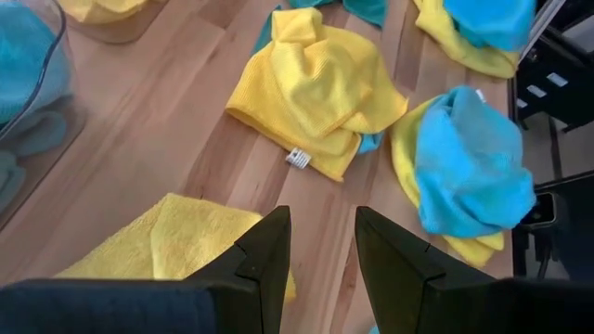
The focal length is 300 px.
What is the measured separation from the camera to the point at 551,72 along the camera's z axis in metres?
0.653

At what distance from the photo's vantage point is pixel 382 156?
1.209 feet

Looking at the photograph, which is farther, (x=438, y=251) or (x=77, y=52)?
(x=77, y=52)

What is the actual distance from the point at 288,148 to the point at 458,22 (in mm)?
360

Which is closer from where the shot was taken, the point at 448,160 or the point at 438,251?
the point at 438,251

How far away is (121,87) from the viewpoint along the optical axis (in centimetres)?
28.5

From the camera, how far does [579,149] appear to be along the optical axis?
6.812 feet

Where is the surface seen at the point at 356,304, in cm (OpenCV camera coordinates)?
(5.5, 13.0, 28.9)

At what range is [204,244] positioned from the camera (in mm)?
234

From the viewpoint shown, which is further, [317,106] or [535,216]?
[535,216]

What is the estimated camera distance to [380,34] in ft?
1.499

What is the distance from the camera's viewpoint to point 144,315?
1.38 inches

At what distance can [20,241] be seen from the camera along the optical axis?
217 millimetres

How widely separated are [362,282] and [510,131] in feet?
0.946

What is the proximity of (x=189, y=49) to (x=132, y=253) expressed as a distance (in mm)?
221

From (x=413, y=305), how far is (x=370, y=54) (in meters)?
0.340

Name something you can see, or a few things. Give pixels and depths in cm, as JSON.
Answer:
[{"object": "yellow towel", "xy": [176, 246], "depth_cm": 22.7}]

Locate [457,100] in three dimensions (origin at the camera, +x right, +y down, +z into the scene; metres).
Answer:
(0.206, -0.091, 0.391)
